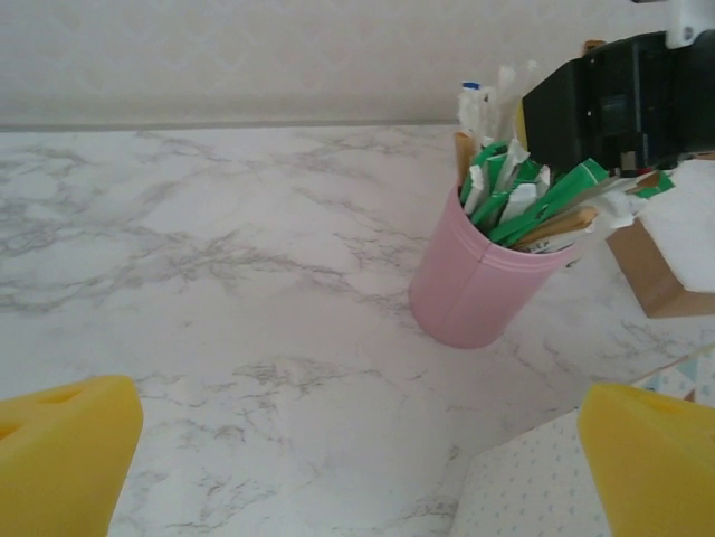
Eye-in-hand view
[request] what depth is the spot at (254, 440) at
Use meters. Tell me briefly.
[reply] About 0.358 meters.
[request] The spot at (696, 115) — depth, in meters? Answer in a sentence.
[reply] I'd estimate 0.194 meters.
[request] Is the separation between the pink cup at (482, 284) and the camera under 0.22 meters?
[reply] no
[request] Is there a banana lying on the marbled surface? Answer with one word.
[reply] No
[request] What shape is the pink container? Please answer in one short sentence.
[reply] It is round and tapers to a narrower base.
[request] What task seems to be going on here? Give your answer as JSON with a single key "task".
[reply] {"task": "a robot gripper reaching into a container of wrapped sticks or packets"}
